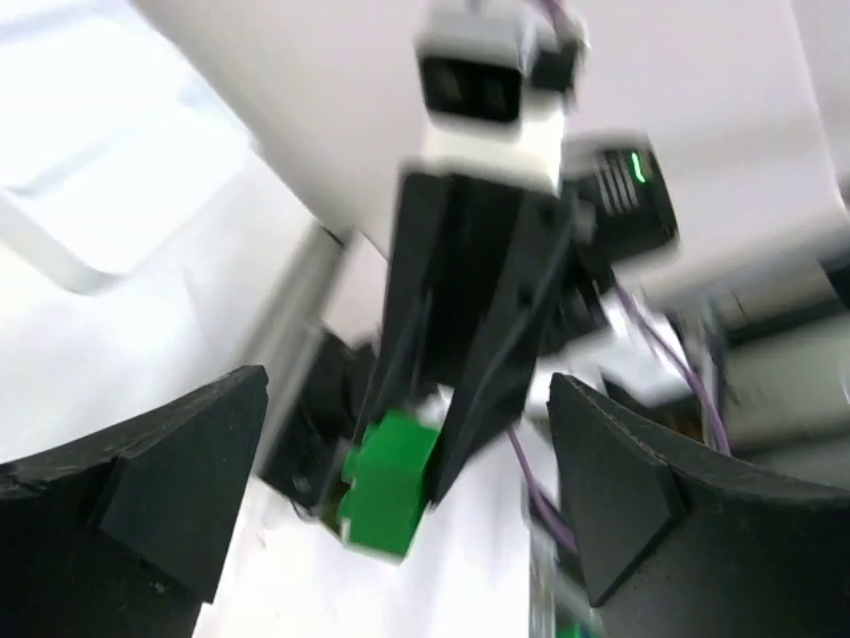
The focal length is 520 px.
Tell me the sideways offset of the green lego at <381, 508> relative to the end effector.
=> left by 0.7 centimetres
At what distance from the camera does the green lego at <381, 508> appear?
=> 15.7 centimetres
